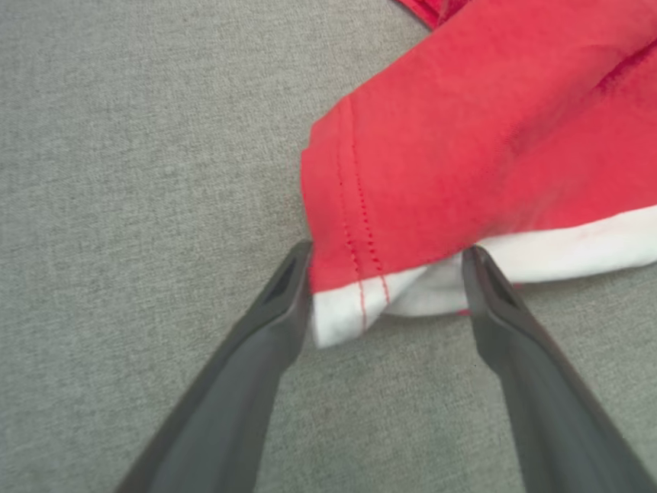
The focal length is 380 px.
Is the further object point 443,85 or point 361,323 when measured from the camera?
point 443,85

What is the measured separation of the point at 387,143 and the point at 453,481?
0.12m

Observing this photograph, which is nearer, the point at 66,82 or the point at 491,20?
the point at 491,20

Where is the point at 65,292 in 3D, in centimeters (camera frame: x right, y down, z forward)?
(-8.9, 1.6, 13.7)

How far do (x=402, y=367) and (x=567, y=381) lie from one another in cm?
7.4

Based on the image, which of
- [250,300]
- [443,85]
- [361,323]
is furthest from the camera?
[250,300]

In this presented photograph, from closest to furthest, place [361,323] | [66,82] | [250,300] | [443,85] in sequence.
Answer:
[361,323], [443,85], [250,300], [66,82]

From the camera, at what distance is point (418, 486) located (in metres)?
0.12

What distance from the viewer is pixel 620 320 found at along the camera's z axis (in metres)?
0.14

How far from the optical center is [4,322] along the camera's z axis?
0.13m

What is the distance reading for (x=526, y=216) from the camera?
0.12m

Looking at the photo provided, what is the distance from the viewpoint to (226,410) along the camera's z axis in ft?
0.22

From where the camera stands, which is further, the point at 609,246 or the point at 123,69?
the point at 123,69

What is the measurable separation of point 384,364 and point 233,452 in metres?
0.07

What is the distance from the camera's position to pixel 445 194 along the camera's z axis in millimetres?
100

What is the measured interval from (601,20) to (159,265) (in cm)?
18.0

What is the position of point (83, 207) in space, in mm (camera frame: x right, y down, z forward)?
(-89, -14, 147)

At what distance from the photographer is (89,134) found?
0.518 ft

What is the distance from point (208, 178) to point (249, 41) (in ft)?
0.24

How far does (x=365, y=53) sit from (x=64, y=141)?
0.13 meters

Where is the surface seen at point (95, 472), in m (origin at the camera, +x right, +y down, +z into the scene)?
(-0.071, 0.069, 0.122)

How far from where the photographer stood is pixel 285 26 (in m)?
0.18

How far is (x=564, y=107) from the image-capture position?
121 mm
